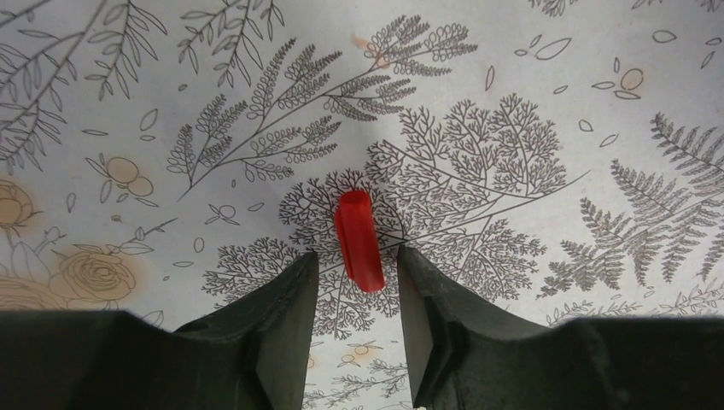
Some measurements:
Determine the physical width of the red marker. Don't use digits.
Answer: Fourteen millimetres
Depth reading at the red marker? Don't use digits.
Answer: One hundred thirty-four millimetres
